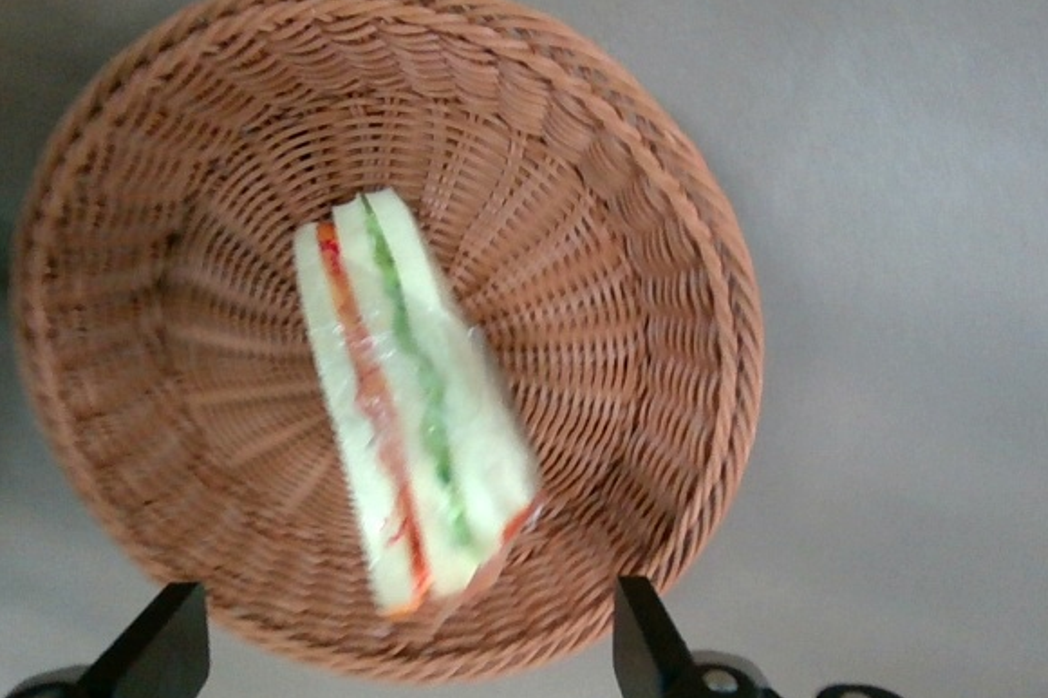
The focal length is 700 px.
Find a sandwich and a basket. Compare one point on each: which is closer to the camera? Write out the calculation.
Sandwich: pixel (439, 469), depth ~ 22.2 cm
Basket: pixel (580, 226), depth ~ 28.6 cm
Comparison: 22.2 < 28.6
Closer to the camera: sandwich
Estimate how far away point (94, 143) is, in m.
0.25
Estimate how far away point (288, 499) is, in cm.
34.3
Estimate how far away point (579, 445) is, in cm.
31.8
